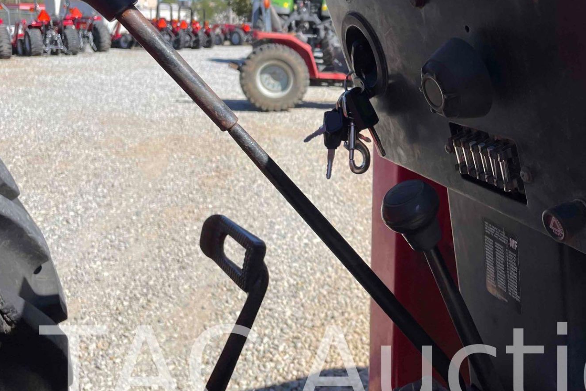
[request] What width must the gripper clear to close on the set of keys, in metres?
[reply] 0.068
[request] Work out whether the throttle lever @ [120, 5] or the set of keys is the more distant one.
[reply] set of keys
[request] Distance from the throttle lever @ [120, 5] to the set of keys @ [349, 129], in metres?
[reply] 0.248
